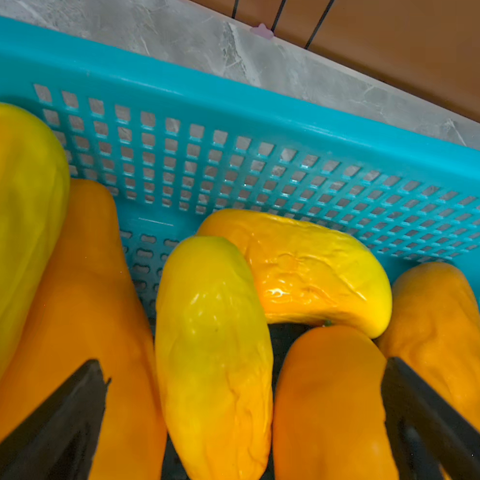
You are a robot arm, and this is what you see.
| the teal basket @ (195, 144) target offset from the gripper tips | Left by 2.3 cm; up by 3.9 cm; forward by 7.9 cm. |
| tool tip to the yellow mango @ (212, 327) | 2.8 cm. |
